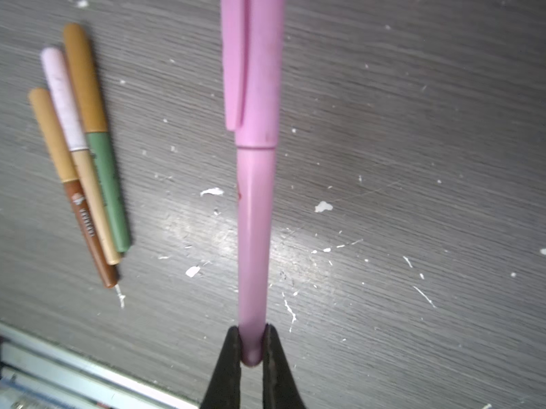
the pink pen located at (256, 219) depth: 0.071 m.
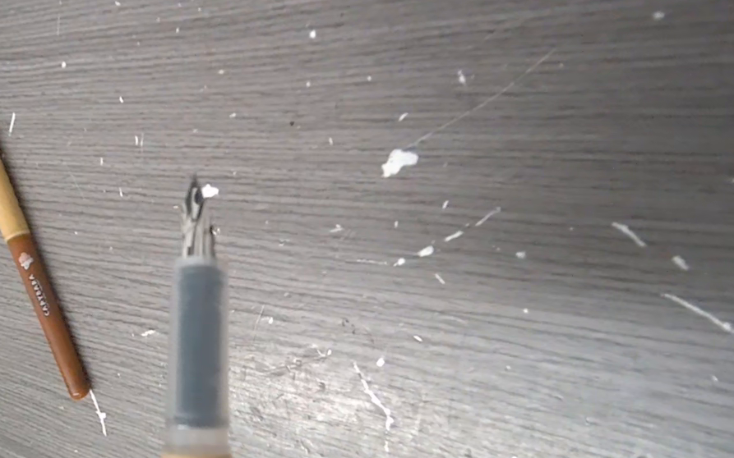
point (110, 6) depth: 0.222 m.
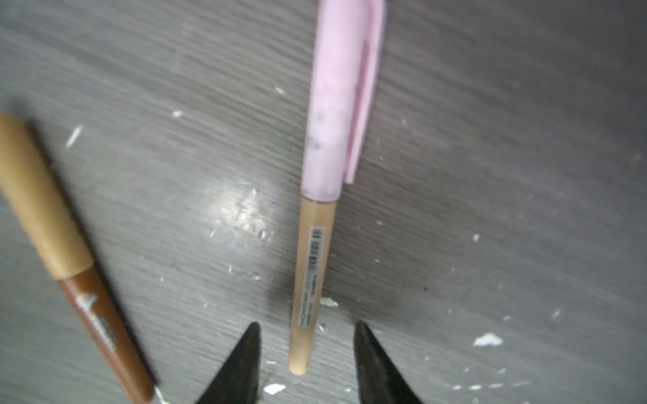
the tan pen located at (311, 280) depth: 0.085 m.
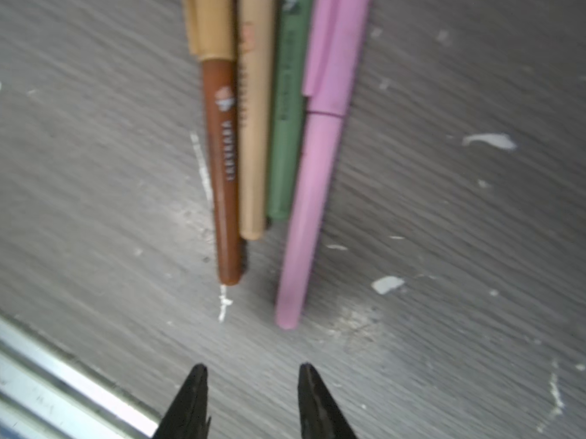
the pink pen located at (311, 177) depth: 0.102 m.
